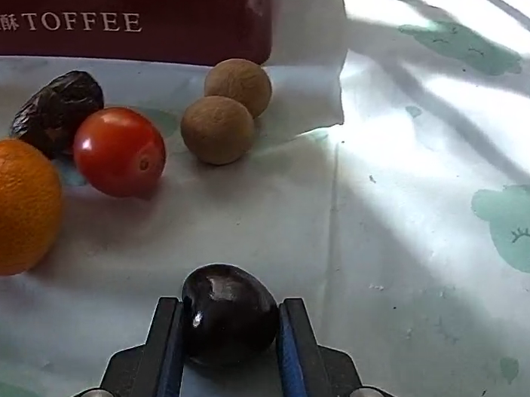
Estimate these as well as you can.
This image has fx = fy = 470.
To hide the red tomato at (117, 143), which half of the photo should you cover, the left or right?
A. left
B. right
A.
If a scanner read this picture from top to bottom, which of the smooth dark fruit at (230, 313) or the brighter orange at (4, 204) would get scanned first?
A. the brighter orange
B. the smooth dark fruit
A.
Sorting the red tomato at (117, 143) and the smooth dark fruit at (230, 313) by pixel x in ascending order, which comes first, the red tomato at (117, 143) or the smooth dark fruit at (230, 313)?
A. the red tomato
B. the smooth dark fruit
A.
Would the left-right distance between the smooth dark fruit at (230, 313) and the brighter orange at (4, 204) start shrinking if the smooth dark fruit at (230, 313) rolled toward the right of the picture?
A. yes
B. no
B.
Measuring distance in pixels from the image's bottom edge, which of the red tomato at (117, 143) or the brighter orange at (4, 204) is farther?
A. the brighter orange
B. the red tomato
B.
